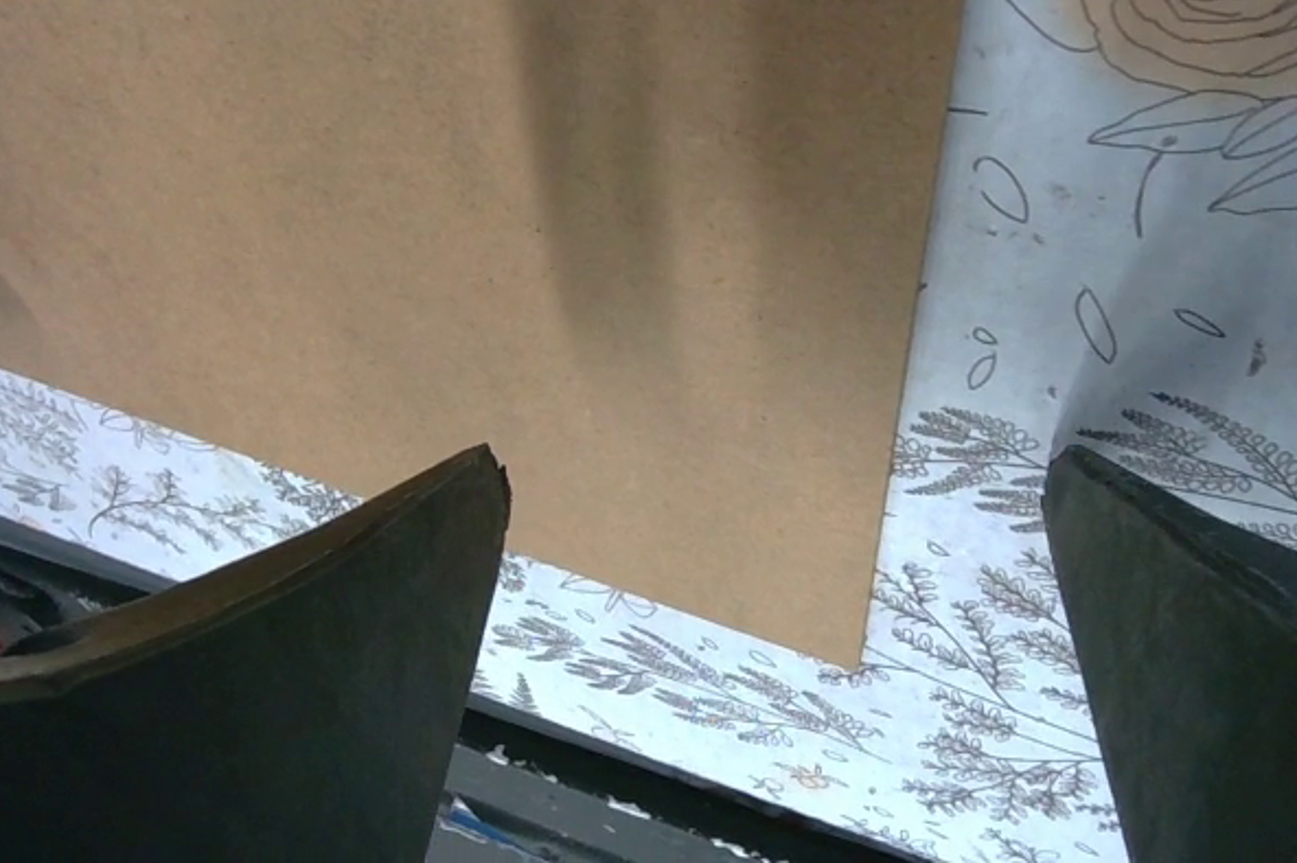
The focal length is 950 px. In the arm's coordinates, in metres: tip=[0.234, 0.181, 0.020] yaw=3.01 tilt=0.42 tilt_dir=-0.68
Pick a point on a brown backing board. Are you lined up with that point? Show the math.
Brown backing board: at (391, 123)
Spot straight below the gripper: (811, 394)
Error right in the picture ≈ -0.076 m
Error up in the picture ≈ 0.038 m
Picture right, in the arm's axes = (cos(yaw), sin(yaw)) = (cos(3.01), sin(3.01)) = (-0.991, 0.131)
Picture up, in the arm's axes = (-sin(yaw), cos(yaw)) = (-0.131, -0.991)
Move = error right · picture right + error up · picture up = -0.076 · (-0.991, 0.131) + 0.038 · (-0.131, -0.991) = (0.070, -0.048) m
Goal = tip + move = (0.234, 0.181) + (0.070, -0.048) = (0.304, 0.133) m
Length of the move = √(0.070² + (-0.048)²) = 0.085 m
Lined up (within 0.02 m)? 0.085 ≥ 0.02, so no
